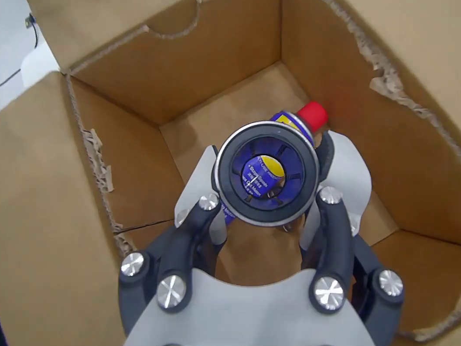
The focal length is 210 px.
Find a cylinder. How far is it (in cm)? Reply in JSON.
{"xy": [267, 130], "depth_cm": 9.7}
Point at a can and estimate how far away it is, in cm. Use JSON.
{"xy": [312, 113], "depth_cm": 26.5}
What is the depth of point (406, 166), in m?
0.181
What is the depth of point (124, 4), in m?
0.166
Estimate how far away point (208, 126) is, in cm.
31.5
